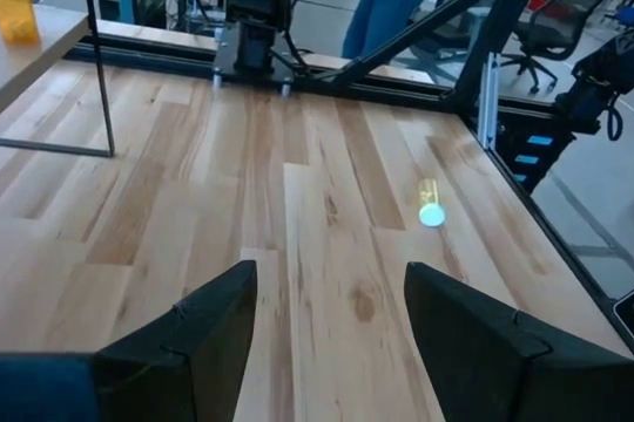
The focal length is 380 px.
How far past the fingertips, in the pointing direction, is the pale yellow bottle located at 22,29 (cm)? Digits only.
19.4
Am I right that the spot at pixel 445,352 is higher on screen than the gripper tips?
no
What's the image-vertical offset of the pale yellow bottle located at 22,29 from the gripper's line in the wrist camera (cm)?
up 8.7
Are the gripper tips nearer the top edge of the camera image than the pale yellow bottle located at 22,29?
no
